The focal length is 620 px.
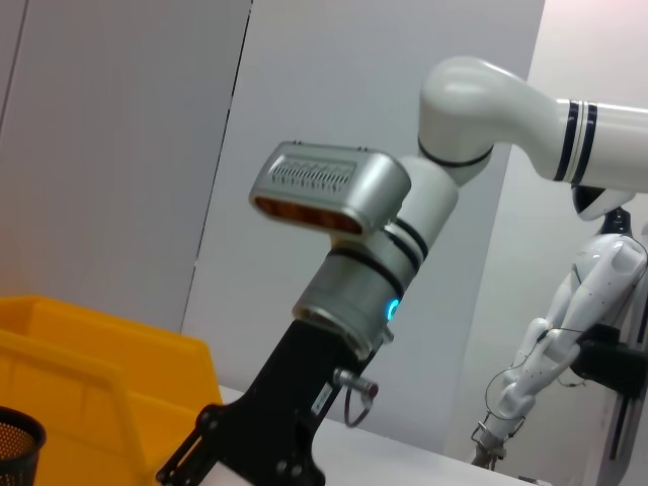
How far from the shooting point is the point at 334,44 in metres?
0.839

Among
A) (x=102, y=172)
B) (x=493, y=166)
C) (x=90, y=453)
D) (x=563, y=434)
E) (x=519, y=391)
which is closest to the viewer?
(x=90, y=453)

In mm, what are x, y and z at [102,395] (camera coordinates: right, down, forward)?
(-144, 101, 418)

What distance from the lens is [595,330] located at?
1863 mm

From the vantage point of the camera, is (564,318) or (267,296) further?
(564,318)

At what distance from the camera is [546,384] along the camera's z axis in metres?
1.797

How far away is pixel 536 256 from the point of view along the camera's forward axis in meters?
2.242

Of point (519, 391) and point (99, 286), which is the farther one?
point (519, 391)

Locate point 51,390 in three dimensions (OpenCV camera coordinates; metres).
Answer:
(-0.183, 0.100, 0.430)

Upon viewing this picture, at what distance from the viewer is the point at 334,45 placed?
83.9 centimetres

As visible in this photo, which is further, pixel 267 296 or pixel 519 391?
pixel 519 391

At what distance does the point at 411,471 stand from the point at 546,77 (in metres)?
1.982

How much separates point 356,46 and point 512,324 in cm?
166.6

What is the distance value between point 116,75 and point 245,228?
0.294 meters

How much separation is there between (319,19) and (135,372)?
0.539 m

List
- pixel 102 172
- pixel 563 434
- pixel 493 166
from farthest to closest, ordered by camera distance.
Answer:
pixel 563 434, pixel 493 166, pixel 102 172

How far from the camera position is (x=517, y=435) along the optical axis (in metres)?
2.219

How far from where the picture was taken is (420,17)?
0.817 metres

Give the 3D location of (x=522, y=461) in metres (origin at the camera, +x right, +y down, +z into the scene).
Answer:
(0.732, 0.767, 2.214)

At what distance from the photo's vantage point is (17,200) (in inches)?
21.09

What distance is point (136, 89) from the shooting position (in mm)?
659

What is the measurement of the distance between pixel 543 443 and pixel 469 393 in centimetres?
29.7

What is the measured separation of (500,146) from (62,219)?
1.729ft
